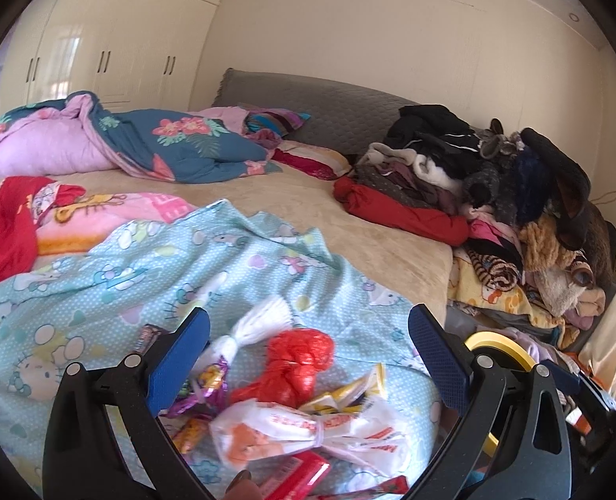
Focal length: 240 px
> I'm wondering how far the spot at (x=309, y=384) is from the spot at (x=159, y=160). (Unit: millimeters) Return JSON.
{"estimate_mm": 749}
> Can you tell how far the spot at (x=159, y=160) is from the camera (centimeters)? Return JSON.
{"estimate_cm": 62.7}
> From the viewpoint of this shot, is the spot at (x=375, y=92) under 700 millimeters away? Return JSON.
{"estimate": false}
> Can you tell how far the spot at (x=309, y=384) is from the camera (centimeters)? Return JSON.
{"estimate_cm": 21.3}
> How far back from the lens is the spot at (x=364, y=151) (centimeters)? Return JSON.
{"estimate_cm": 137.0}
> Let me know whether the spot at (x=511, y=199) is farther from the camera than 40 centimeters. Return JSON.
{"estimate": true}
